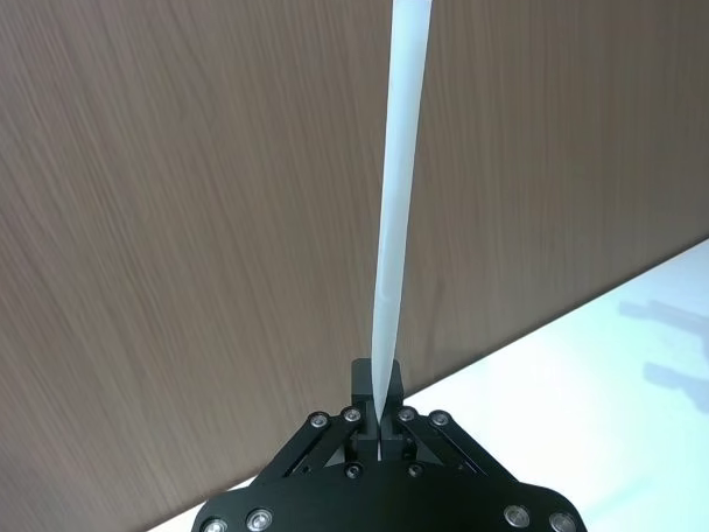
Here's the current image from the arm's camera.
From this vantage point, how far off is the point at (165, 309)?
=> 31.4 cm
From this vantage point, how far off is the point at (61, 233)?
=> 27.4 cm
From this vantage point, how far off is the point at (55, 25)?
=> 24.7 cm
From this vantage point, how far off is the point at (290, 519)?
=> 11.6 cm
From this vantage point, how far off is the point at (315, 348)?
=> 37.9 cm
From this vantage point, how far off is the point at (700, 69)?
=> 51.0 cm
